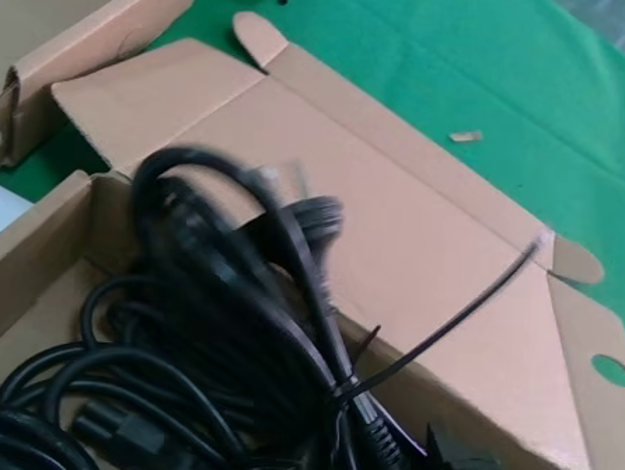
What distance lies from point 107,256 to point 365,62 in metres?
0.263

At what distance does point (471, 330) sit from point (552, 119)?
32.5cm

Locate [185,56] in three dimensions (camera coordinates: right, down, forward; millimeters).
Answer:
(-70, -99, 310)

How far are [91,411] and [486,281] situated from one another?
0.208 metres

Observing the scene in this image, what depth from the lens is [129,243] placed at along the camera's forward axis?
222 millimetres

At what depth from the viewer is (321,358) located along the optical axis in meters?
0.163

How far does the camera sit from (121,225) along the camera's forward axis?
0.710ft

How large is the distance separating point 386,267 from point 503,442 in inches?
3.57

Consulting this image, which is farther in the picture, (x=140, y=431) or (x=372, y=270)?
(x=372, y=270)

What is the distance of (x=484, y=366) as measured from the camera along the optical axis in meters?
0.240

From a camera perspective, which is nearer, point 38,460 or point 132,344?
point 38,460

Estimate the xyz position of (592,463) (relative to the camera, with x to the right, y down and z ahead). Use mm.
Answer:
(120, 98, 226)

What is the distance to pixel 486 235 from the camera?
0.354 meters

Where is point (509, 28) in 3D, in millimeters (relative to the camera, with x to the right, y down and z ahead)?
(207, -217, 562)

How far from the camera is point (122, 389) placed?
193mm

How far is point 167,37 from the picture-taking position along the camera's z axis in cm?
33.6

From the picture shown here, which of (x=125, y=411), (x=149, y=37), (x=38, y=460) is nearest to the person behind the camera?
(x=38, y=460)

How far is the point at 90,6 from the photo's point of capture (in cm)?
32.2

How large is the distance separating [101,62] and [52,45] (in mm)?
45

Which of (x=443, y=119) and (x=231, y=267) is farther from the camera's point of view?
(x=443, y=119)

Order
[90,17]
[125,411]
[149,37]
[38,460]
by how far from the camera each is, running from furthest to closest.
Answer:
1. [149,37]
2. [90,17]
3. [125,411]
4. [38,460]

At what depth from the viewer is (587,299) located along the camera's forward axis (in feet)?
1.124

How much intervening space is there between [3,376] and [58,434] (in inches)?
1.99
